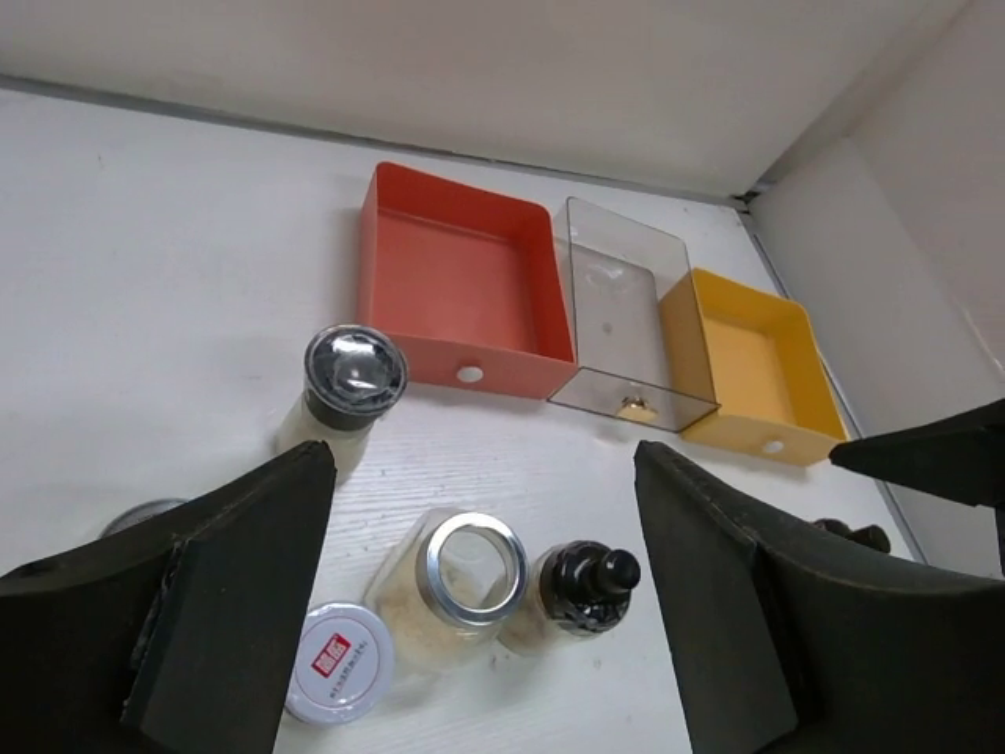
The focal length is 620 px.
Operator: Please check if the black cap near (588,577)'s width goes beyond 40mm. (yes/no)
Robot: Yes
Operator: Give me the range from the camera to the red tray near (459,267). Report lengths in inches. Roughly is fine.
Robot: 24in
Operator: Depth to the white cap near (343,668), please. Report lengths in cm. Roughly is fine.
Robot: 31cm
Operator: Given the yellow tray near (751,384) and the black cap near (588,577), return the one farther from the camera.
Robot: The yellow tray
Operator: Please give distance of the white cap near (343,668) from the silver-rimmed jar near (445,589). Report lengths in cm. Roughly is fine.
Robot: 7cm
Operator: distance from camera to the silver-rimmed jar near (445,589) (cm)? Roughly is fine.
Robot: 35cm
